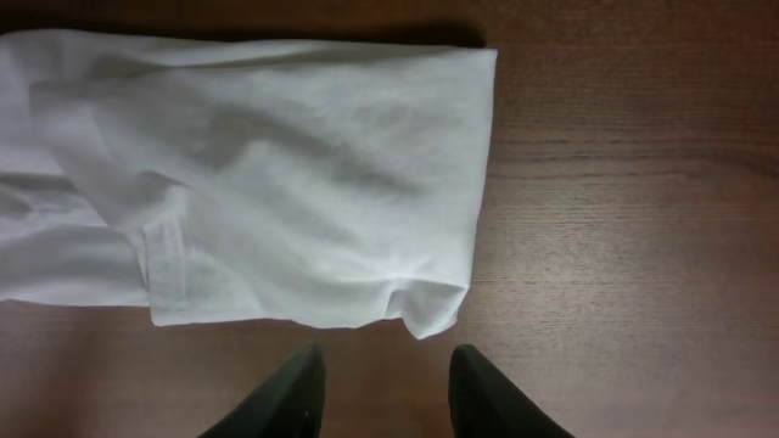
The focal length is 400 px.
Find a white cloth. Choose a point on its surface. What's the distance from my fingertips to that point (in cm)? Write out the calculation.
Where the fingertips would meet: at (385, 362), depth ≈ 9.5 cm
White cloth: at (276, 158), depth ≈ 19.8 cm
Ahead = object depth - fingertip depth = 19.8 - 9.5 = 10.3 cm
Right of the fingertips ≈ -5.5 cm
Down from the fingertips ≈ -6.4 cm
Total distance = sqrt(ahead^2 + right^2 + down^2) = sqrt(10.3^2 + (-5.5)^2 + (-6.4)^2) = 13.3 cm
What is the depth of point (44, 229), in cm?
23.2
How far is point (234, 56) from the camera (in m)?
0.19
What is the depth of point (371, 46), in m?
0.19
